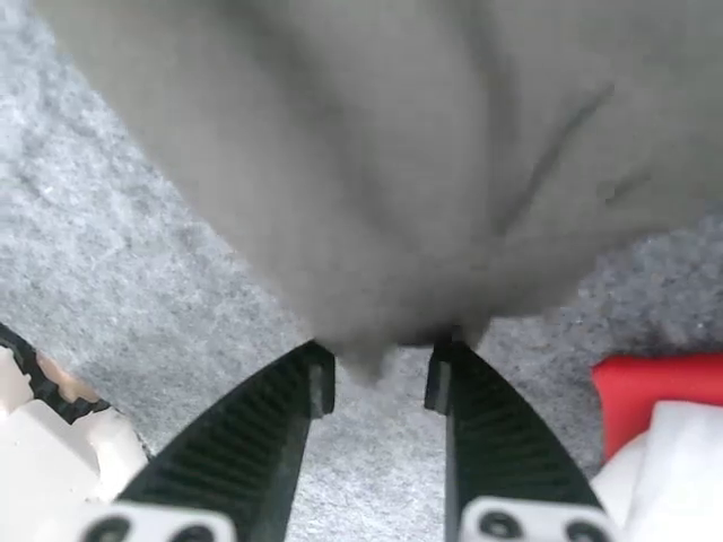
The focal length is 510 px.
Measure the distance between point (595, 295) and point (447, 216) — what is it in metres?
0.044

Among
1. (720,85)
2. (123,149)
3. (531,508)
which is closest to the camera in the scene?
(531,508)

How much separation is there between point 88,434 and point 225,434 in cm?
15.5

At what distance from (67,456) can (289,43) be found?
0.187 metres

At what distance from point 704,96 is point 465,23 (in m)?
0.049

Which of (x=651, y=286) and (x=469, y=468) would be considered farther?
(x=651, y=286)

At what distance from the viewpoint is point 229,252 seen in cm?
15.0

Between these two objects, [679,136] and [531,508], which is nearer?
[531,508]

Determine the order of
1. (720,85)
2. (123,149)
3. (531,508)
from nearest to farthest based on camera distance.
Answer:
(531,508) < (720,85) < (123,149)

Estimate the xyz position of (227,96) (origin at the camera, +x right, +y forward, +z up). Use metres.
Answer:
(-0.029, 0.118, 0.039)

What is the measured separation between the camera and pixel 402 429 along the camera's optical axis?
0.174m

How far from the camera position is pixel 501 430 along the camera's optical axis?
0.097m

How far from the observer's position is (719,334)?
0.125 m

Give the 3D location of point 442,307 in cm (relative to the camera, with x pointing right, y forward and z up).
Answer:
(2.3, 13.8, -1.1)

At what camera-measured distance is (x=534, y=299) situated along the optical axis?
0.435ft

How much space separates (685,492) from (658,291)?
4.5 cm

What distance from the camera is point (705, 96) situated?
0.328ft

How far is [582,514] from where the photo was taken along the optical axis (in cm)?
7.6

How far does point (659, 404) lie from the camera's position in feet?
0.407

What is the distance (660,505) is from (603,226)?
62 mm

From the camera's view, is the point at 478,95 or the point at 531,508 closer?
the point at 531,508

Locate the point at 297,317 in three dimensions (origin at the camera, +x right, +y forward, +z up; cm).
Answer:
(-1.8, 15.6, -1.6)

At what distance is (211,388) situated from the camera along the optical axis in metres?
0.192
